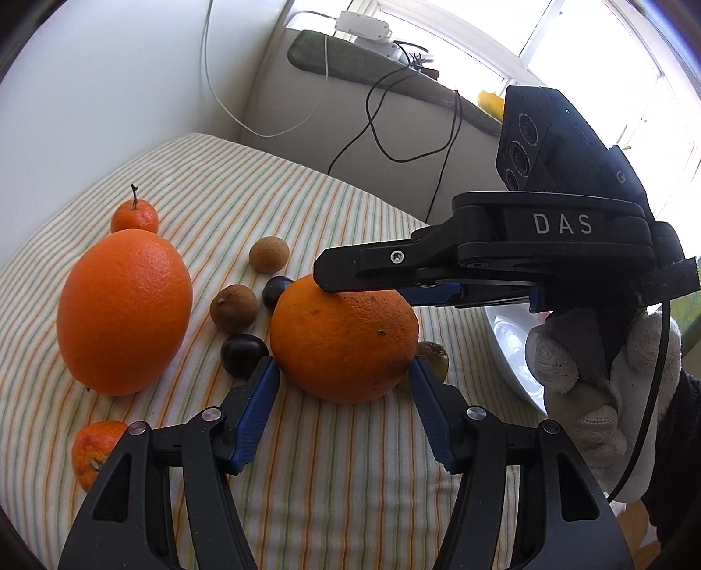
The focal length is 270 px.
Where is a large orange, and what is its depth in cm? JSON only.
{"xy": [344, 347], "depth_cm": 10.3}
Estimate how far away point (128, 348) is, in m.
0.073
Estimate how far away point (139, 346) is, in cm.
7.7
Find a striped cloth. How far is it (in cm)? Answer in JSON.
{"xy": [341, 486], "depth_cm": 10.5}
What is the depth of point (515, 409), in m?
0.178
